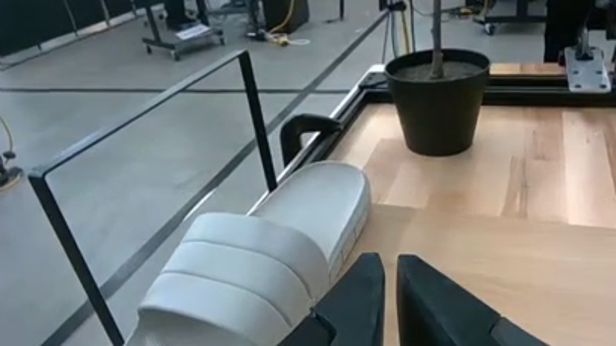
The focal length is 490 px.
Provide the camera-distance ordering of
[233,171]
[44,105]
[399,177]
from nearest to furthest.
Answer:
1. [399,177]
2. [233,171]
3. [44,105]

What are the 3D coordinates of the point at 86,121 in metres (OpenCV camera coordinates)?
(-1.449, -0.334, 3.336)

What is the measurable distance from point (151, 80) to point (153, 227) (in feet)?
6.77

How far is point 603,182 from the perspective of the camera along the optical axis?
0.47 metres

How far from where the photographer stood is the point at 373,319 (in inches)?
2.85

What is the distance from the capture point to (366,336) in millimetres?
67

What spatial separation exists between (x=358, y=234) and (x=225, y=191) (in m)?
1.96

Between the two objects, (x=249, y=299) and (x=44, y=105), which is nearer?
(x=249, y=299)

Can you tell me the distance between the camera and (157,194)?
2.39m

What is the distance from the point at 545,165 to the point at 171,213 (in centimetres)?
190.3

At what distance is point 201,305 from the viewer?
272mm

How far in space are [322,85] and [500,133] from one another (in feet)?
8.76

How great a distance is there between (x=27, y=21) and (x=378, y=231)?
5475 millimetres

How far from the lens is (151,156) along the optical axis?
9.034ft

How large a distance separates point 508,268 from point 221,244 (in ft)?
0.64

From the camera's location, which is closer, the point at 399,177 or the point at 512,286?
the point at 512,286

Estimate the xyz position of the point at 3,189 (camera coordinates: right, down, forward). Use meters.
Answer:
(-1.610, 0.091, 2.702)

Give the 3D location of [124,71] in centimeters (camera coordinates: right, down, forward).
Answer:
(-152.9, -84.4, 424.3)

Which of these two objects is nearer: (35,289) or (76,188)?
(35,289)

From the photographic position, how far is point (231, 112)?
10.204 ft

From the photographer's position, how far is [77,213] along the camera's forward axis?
7.690 feet

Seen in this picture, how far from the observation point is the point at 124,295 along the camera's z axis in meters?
1.79

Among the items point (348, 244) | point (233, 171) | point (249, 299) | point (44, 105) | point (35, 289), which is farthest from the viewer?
point (44, 105)
